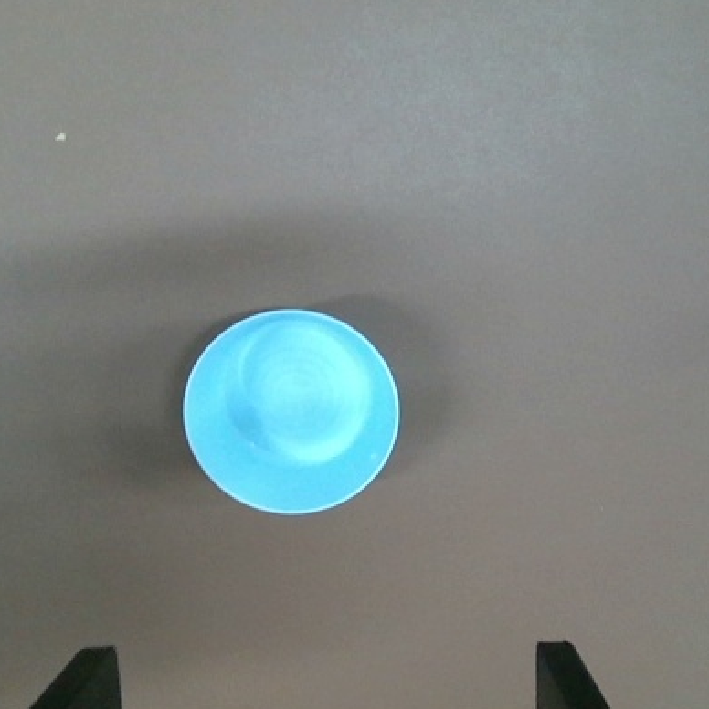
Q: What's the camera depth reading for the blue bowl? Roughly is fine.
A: 17 inches.
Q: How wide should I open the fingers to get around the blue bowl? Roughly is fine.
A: 5 inches.
